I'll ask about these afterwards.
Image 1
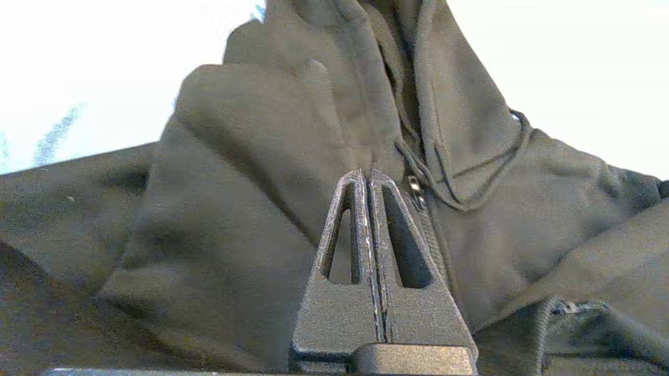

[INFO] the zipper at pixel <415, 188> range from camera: 0.251 m
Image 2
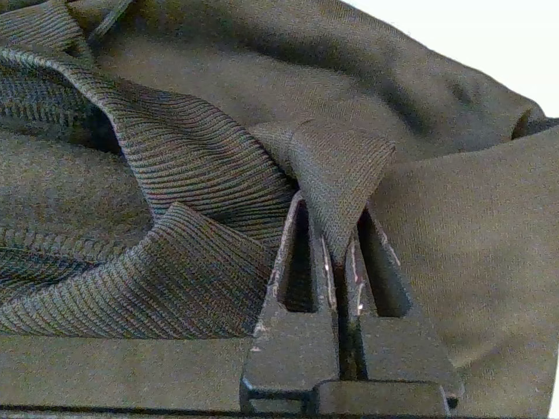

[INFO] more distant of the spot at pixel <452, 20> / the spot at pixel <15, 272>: The spot at pixel <452, 20>
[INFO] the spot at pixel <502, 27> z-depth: 0.171 m
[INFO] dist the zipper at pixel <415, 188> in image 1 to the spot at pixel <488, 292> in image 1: 0.089 m
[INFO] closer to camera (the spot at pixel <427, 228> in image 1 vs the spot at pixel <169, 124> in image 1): The spot at pixel <169, 124> in image 1
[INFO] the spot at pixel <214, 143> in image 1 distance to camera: 0.164 m
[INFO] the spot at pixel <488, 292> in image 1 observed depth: 0.239 m
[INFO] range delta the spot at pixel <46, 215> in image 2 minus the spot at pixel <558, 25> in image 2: -0.029 m
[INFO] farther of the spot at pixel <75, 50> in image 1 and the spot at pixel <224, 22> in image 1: The spot at pixel <224, 22> in image 1
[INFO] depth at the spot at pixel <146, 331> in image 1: 0.158 m
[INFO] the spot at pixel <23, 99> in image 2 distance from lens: 0.152 m
